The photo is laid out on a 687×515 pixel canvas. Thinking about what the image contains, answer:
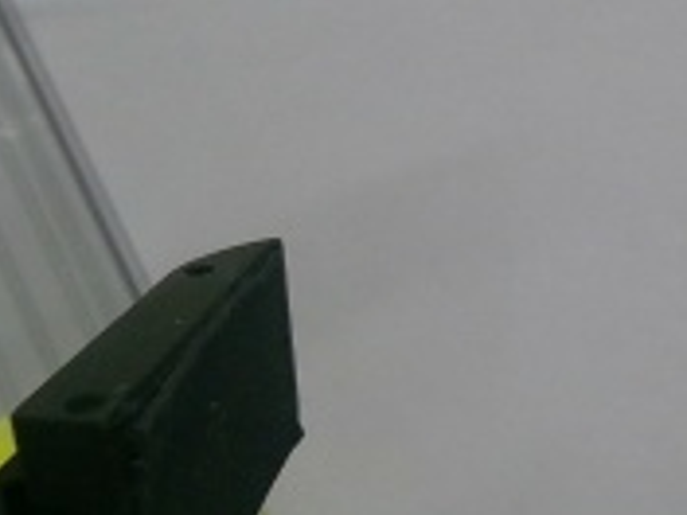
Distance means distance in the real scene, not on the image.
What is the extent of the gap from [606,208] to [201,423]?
19.4 cm

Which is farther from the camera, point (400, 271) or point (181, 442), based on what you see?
point (400, 271)

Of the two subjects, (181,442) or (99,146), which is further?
(99,146)

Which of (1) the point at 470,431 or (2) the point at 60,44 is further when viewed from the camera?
(2) the point at 60,44

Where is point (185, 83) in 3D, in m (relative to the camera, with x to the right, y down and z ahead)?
(-0.042, -0.048, 0.253)

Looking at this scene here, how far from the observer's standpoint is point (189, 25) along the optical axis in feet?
0.858

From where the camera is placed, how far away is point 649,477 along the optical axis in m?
0.216

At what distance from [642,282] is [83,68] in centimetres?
16.7

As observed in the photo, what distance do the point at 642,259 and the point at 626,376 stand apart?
0.038 meters

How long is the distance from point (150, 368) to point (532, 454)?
0.159m

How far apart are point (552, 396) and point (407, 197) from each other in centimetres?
7.0

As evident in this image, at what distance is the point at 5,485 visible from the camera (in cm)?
7.5

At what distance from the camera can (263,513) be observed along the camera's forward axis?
206 millimetres

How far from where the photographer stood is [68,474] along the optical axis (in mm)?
73

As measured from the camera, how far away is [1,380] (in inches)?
8.49

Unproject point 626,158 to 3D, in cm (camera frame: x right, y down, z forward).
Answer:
(8.9, -3.2, 25.7)

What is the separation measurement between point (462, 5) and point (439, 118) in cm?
4.5

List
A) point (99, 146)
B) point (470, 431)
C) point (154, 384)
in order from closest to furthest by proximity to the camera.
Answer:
point (154, 384), point (470, 431), point (99, 146)

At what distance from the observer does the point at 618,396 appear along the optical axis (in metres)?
0.224

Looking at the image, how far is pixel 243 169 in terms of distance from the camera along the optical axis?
24.3 centimetres

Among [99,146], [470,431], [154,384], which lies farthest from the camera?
[99,146]

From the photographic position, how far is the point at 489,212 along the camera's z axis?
0.244m

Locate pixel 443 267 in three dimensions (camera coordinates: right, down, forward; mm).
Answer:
(28, 3, 236)
